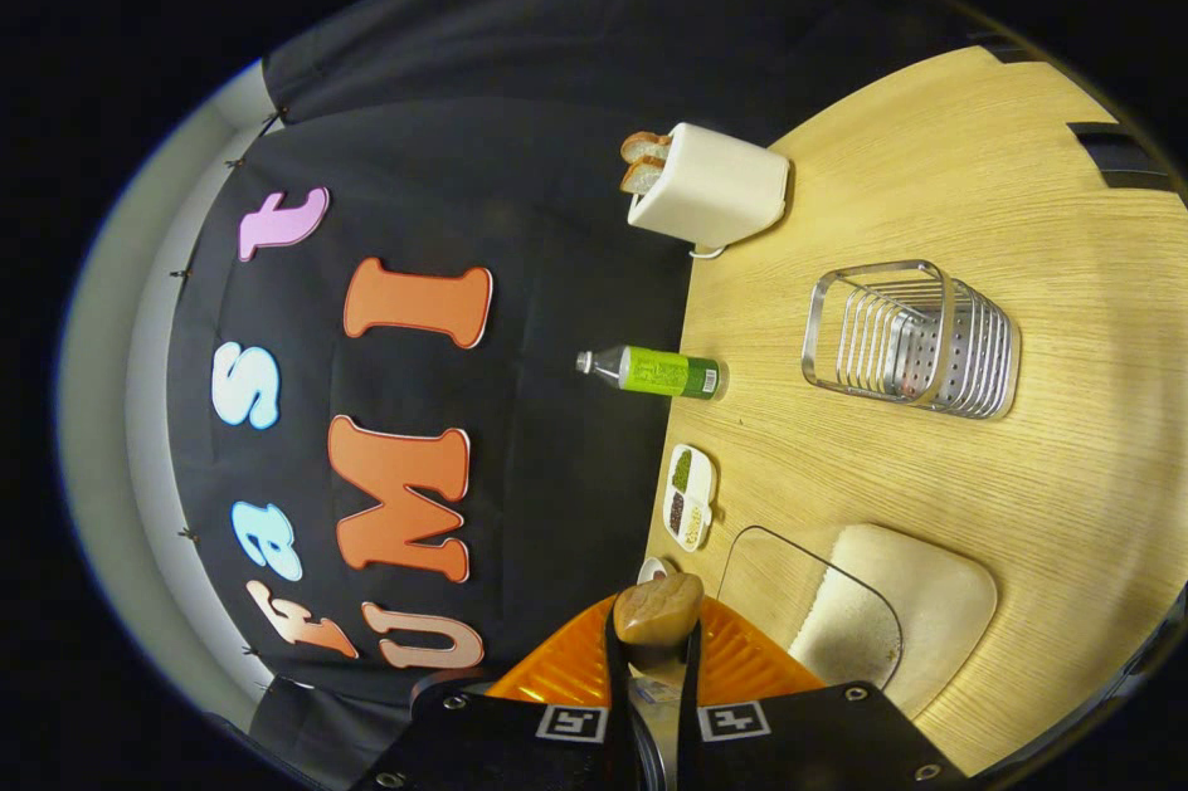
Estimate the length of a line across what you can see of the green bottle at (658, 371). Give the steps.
Real span ≈ 20.7 cm
Edge pixels: (578, 359), (722, 382)
Span in pixels = √((722 − 578)² + (382 − 359)²) = 146 px
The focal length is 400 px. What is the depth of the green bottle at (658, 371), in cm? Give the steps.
Distance = focal length × real span / span in pixels = 400 × 20.7 / 146 = 56.7 cm
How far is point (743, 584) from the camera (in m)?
0.463
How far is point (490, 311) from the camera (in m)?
0.704
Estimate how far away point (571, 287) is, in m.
0.739
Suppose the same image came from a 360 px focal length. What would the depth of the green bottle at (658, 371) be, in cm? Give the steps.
Distance = focal length × real span / span in pixels = 360 × 20.7 / 146 = 51.0 cm
